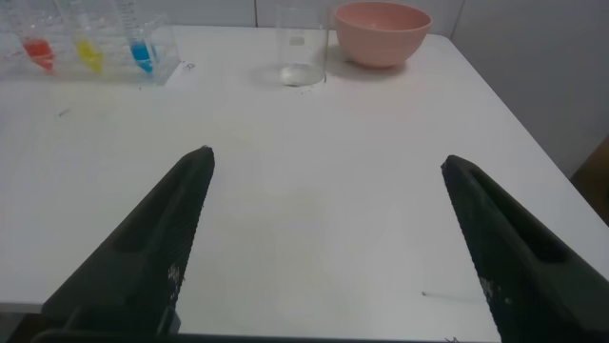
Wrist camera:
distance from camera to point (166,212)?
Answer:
0.085 m
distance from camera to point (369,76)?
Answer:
0.474 m
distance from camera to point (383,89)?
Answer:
0.447 m
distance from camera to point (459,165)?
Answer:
0.109 m
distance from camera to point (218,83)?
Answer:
0.448 m
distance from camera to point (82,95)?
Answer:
0.415 m
